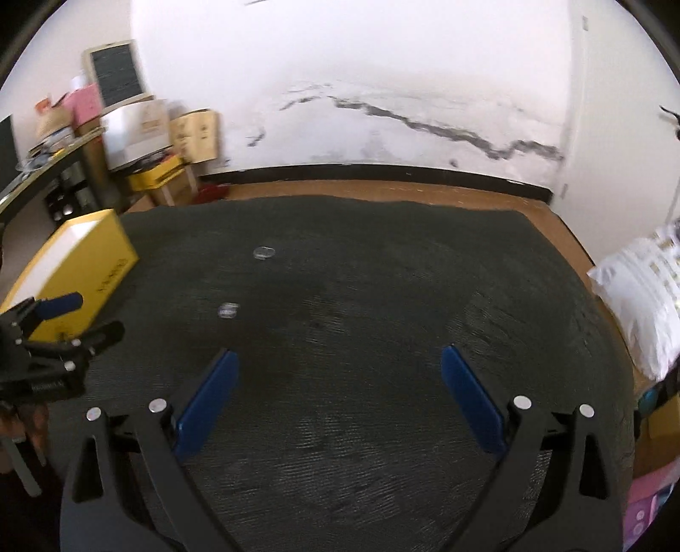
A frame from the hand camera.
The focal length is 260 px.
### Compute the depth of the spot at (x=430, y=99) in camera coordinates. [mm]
I'd say 1122 mm.

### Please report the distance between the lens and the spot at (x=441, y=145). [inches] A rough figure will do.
Estimated at 51 in.

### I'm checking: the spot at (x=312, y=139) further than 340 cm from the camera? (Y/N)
N.

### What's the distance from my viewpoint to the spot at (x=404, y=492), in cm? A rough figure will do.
Close to 13 cm.

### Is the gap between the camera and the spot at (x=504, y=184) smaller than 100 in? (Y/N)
Y.

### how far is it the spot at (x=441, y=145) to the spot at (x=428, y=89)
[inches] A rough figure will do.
Just about 14 in.

